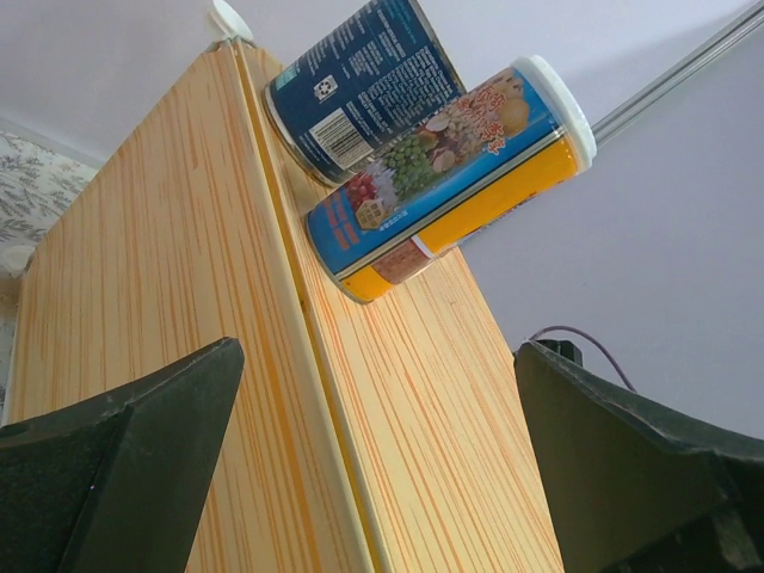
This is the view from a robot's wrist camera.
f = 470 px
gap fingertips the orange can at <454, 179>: 4 inches
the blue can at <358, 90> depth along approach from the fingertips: 7 inches
